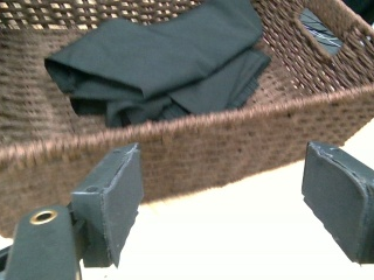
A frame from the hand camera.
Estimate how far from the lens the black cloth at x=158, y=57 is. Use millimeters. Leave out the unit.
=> 273
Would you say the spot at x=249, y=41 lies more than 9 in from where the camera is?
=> Yes.
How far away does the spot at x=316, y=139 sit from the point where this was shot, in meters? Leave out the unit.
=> 0.247
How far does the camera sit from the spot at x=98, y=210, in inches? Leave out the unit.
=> 2.7
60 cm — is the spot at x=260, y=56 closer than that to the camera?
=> Yes.
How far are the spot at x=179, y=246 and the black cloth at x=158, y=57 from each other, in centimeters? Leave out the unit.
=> 19.1
